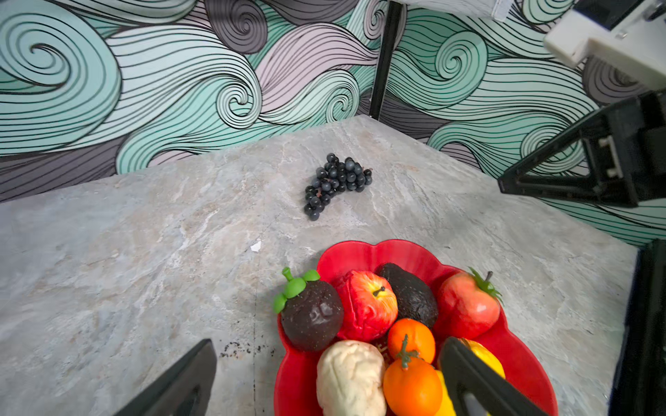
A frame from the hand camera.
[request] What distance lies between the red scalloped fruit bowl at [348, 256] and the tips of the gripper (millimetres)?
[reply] 215 mm
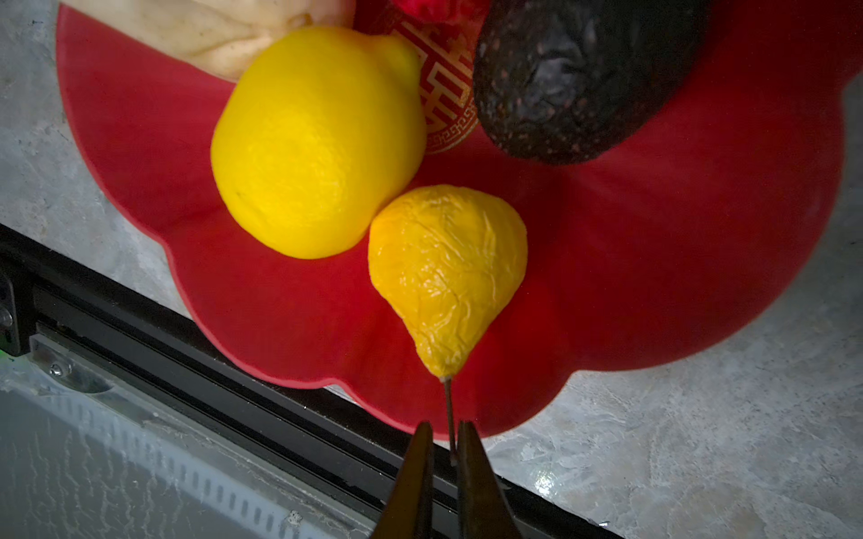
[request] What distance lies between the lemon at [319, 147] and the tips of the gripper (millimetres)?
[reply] 89 mm
